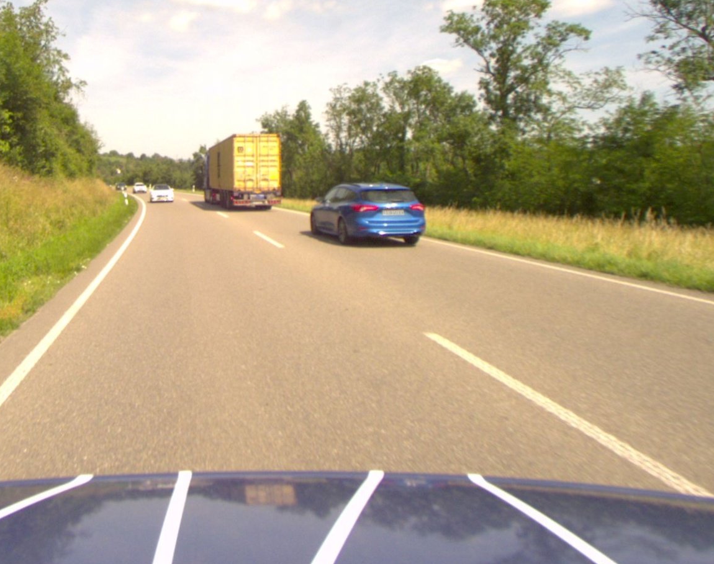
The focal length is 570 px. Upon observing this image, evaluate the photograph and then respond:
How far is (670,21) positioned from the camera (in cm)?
3504

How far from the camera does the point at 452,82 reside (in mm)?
55262

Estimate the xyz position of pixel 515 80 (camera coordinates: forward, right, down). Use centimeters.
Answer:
(5770, 1399, -1917)

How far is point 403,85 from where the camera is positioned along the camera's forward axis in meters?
66.7

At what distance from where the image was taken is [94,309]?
7175mm

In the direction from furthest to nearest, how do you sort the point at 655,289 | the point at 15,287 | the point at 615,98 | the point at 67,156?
the point at 615,98 → the point at 67,156 → the point at 655,289 → the point at 15,287

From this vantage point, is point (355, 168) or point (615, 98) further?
point (355, 168)

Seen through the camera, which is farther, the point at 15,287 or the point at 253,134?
the point at 253,134

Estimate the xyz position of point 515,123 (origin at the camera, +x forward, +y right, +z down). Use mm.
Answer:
(53300, 12694, -13799)

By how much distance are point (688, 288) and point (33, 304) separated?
30.0ft

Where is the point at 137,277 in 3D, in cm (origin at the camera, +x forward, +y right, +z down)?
(964, -393, 0)

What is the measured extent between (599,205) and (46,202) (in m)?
40.9

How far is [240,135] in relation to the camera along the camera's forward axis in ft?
84.9

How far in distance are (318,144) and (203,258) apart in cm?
6549

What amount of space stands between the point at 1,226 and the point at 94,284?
21.9ft

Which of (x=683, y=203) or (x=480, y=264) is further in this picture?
(x=683, y=203)

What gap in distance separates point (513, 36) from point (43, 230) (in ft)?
158

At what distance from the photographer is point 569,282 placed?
10.3 meters

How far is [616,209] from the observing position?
41.7 metres

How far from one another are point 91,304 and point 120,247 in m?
7.16

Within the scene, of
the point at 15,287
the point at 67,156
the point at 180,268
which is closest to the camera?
the point at 15,287

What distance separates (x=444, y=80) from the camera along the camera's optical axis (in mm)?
65243

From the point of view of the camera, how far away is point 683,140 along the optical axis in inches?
1460
